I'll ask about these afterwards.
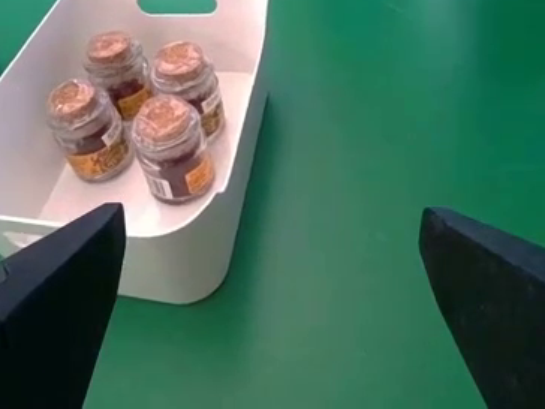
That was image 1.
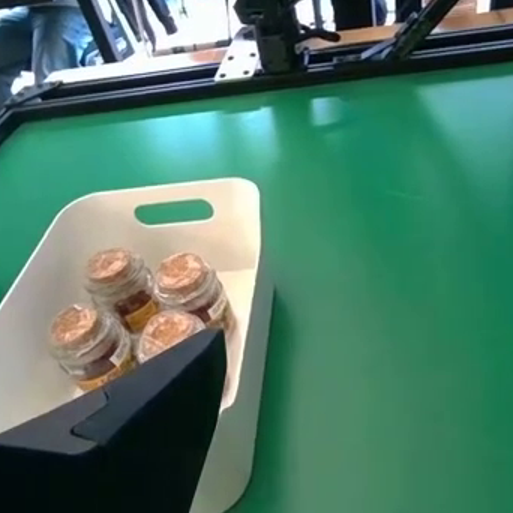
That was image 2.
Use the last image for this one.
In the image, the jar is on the left.
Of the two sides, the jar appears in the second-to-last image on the left.
